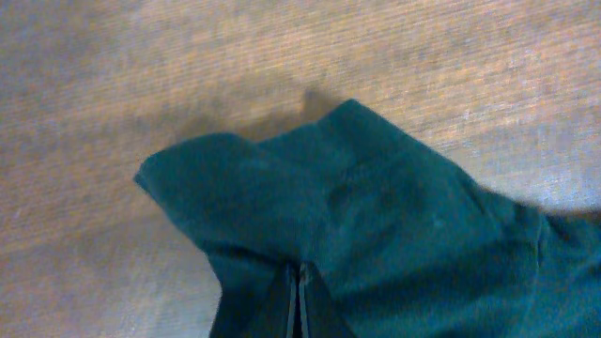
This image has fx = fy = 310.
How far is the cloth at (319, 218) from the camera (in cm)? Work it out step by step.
Real size ≈ 15.6 cm
Opposite edges: (170, 218), (566, 218)
Apparent size = 566 - 170 = 396 px
Depth = focal length · real size / apparent size = 310 · 15.6 / 396 = 12.2 cm
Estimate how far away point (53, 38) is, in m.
0.132
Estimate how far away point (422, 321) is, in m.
0.117
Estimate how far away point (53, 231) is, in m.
0.130
